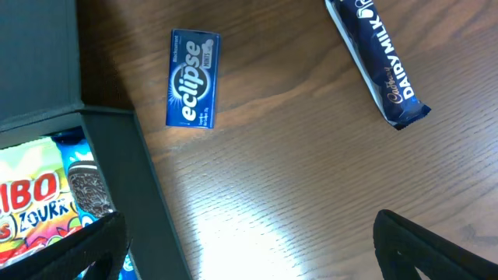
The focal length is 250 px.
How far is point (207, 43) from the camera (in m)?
0.201
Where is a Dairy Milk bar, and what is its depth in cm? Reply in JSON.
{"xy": [382, 63], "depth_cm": 21.0}
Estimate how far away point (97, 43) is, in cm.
21.6
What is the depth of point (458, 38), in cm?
23.9
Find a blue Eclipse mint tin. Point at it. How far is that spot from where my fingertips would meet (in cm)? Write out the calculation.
Where the fingertips would meet: at (246, 231), depth ≈ 9.5 cm
Blue Eclipse mint tin: at (193, 78), depth ≈ 20.2 cm
Ahead = object depth − fingertip depth = 20.2 − 9.5 = 10.7 cm
Right of the fingertips ≈ -4.2 cm
Down from the fingertips ≈ -8.4 cm
Distance = √(ahead² + right² + down²) = √(10.7² + (-4.2)² + (-8.4)²) = 14.2 cm
